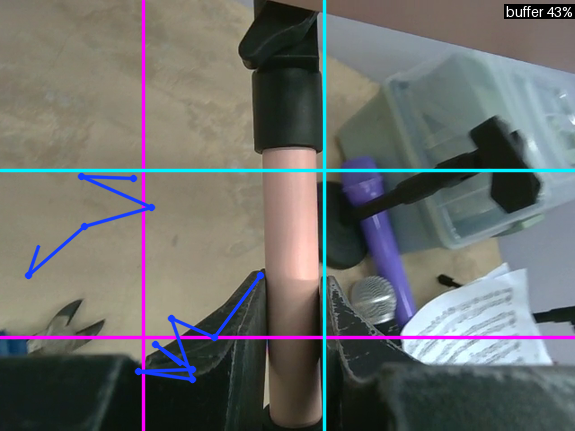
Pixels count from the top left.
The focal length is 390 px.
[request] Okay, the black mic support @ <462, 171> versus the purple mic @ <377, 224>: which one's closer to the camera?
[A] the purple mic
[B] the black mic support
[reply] B
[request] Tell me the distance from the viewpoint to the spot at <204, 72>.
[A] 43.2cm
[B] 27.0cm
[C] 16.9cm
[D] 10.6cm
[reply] A
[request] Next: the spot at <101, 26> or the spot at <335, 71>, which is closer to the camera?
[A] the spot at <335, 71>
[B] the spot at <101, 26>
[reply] B
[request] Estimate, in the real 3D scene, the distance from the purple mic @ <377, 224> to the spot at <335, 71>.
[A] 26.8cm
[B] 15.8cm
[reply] A
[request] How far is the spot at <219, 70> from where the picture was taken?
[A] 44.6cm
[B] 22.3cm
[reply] A
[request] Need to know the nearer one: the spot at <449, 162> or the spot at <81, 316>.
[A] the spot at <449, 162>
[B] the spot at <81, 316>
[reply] B
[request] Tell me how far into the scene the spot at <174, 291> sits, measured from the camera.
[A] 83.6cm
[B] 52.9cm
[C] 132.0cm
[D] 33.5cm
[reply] D
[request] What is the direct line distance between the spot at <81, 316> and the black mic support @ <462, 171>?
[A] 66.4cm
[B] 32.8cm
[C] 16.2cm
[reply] B
